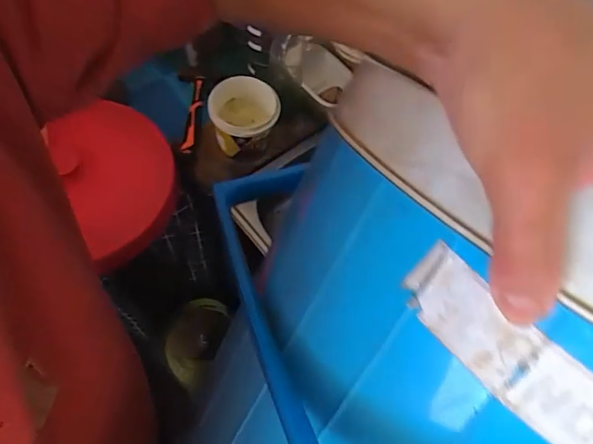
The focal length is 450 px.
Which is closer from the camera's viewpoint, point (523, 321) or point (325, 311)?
point (523, 321)

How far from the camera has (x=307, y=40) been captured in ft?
3.194

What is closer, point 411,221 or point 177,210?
point 411,221

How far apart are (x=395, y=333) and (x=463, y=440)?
2.02 inches

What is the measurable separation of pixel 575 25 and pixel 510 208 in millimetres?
56

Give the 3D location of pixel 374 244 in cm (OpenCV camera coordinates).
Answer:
(3.9, 1.1, 22.3)

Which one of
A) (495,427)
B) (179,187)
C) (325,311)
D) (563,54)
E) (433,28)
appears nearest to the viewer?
(563,54)

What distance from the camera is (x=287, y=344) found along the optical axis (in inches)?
10.16

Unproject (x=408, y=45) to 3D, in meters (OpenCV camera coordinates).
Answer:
(0.047, -0.074, 0.189)

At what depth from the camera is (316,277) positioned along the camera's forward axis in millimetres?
260

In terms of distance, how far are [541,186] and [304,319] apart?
0.498ft

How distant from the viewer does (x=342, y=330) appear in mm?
234

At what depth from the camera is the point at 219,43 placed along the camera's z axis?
108.3 centimetres

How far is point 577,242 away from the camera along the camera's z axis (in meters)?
0.157

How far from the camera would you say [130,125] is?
3.171ft

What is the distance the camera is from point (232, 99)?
3.036ft

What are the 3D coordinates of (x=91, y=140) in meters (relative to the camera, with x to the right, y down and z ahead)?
(-0.451, -0.181, 0.997)

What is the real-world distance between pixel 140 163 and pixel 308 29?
2.708 feet

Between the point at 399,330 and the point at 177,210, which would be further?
the point at 177,210

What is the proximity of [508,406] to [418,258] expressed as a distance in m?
0.068

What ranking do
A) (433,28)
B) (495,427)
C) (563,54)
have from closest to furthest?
(563,54), (433,28), (495,427)

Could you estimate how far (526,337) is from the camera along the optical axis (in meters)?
0.173

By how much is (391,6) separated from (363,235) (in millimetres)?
105
